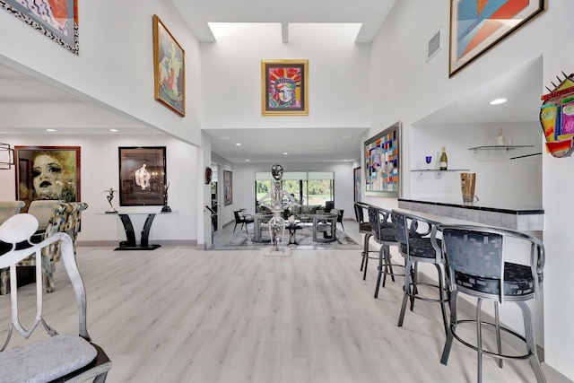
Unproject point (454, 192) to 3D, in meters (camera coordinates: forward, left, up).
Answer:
(3.30, -2.25, -0.01)

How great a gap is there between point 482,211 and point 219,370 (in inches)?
89.1

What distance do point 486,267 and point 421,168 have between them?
212cm

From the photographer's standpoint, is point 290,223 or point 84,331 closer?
point 84,331

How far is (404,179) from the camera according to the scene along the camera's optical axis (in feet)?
11.5

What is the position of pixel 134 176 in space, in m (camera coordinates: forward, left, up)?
(5.75, 3.56, 0.36)

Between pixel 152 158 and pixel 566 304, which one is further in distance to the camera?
pixel 152 158

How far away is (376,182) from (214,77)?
387 centimetres

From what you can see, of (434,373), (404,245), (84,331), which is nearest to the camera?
(84,331)

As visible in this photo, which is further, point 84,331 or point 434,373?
point 434,373

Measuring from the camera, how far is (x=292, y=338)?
2154 mm

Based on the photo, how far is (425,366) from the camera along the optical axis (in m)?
1.81

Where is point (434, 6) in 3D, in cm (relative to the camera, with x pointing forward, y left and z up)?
(282, -169, 212)

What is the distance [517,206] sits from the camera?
5.91 feet

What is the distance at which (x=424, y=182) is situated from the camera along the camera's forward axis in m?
3.32

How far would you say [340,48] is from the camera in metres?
5.03

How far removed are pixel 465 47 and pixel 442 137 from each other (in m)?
1.26

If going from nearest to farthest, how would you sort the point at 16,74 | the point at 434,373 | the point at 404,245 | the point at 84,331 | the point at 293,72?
the point at 84,331 → the point at 434,373 → the point at 404,245 → the point at 16,74 → the point at 293,72

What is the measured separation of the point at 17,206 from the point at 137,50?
3.42m

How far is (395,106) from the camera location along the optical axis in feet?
12.5

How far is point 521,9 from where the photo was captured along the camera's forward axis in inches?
68.2

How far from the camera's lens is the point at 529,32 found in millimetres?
1688

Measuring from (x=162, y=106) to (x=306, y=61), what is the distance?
9.80 feet
